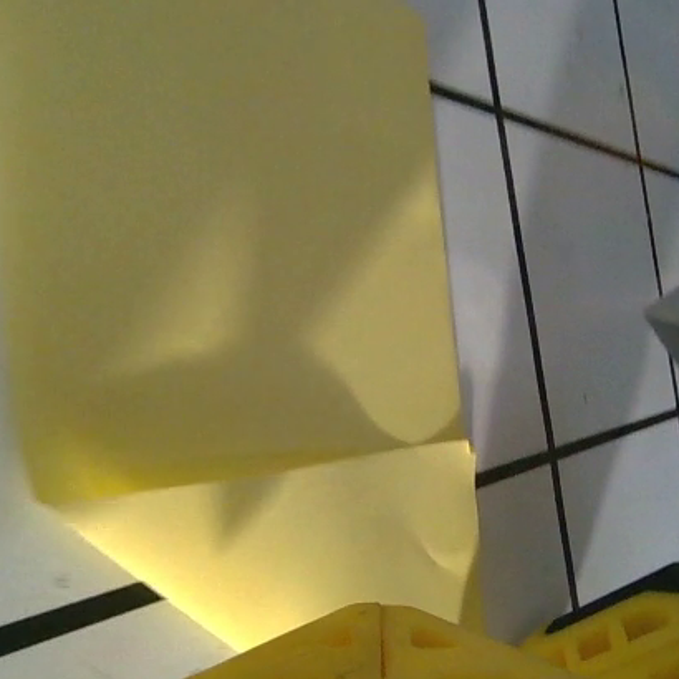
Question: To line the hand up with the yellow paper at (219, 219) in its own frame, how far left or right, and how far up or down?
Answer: 2.8cm to the left, 4.9cm up.

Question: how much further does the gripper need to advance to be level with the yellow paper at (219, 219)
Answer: 5.1cm.

